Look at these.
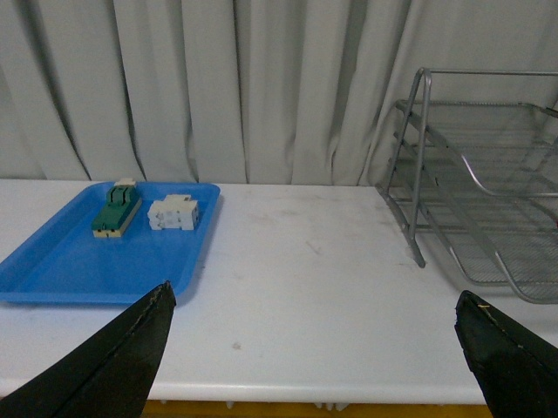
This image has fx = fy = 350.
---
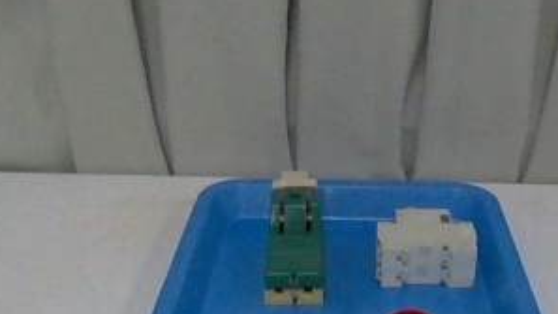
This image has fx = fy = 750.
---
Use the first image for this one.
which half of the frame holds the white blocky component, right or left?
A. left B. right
A

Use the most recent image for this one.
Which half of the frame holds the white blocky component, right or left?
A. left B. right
B

